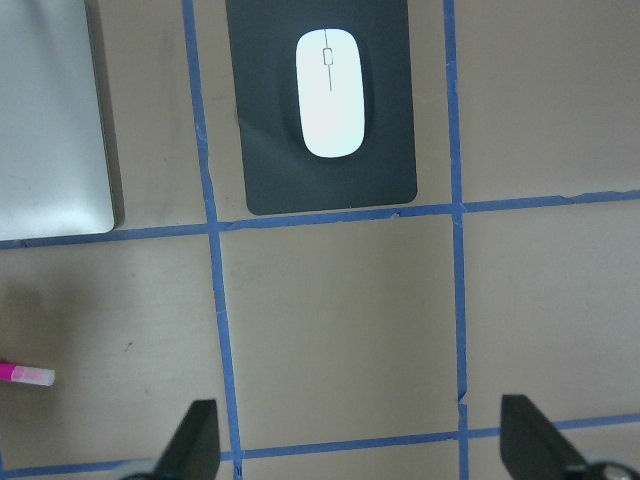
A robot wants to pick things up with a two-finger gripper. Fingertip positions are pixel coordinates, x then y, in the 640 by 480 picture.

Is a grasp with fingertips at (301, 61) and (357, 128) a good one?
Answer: No

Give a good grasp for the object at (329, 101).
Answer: [[287, 98], [372, 92]]

